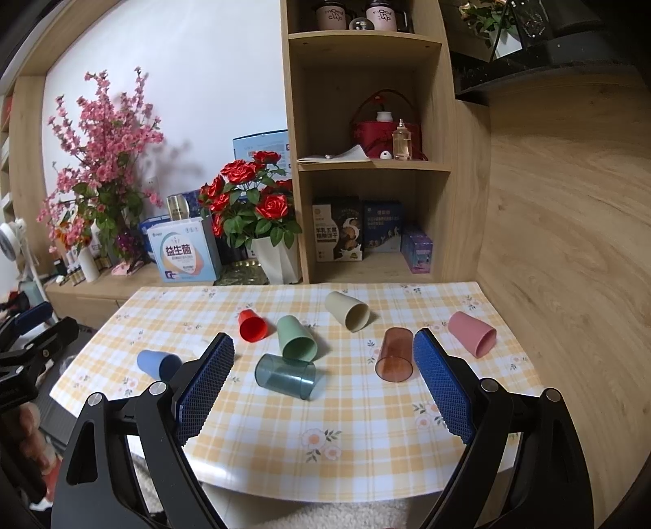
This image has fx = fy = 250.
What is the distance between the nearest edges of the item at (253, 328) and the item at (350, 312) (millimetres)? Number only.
150

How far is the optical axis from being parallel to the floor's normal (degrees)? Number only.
64

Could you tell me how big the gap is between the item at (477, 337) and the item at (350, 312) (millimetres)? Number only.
189

